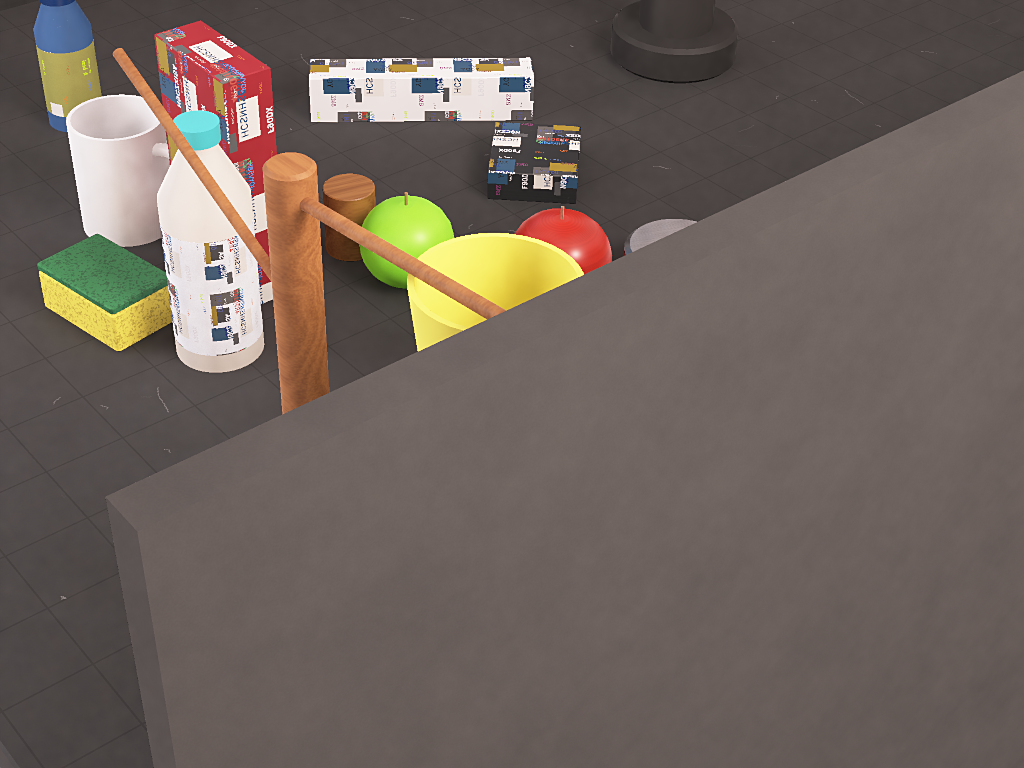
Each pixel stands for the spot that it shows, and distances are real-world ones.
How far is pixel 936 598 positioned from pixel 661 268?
0.440 m

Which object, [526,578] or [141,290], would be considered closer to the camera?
[526,578]

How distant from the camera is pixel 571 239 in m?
1.141

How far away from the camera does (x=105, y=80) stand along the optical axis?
1.454 metres

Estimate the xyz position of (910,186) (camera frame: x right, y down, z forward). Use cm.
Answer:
(17.3, -8.6, 68.2)

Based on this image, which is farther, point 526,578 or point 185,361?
point 185,361

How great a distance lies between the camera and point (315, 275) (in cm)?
77.4

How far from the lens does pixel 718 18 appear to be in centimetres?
151.3

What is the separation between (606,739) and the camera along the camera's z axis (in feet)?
2.480

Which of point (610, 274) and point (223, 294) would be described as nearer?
point (610, 274)

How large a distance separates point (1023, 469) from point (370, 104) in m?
0.695

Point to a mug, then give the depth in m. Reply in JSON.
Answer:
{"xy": [118, 167], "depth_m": 1.194}

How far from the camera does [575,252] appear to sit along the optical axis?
3.736 feet

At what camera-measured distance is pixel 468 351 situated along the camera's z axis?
55.5cm

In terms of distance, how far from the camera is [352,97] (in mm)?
1389

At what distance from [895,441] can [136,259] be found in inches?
23.65

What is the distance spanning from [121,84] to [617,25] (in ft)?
1.532

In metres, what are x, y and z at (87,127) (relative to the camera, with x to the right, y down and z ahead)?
(-0.333, -0.201, 1.235)
